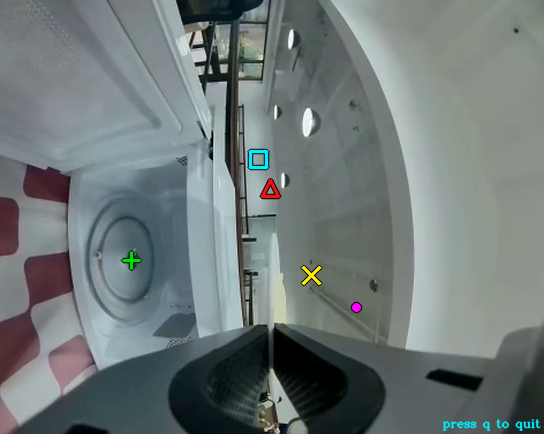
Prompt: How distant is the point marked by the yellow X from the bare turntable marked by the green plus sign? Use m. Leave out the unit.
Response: 6.62

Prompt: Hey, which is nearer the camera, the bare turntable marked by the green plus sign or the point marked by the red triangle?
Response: bare turntable marked by the green plus sign

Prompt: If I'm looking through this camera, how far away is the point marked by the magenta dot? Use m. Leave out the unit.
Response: 3.64

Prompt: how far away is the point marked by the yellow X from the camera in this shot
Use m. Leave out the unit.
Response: 6.29

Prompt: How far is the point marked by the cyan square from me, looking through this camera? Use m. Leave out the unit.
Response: 7.06

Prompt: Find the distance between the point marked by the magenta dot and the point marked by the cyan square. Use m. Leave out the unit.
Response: 6.25

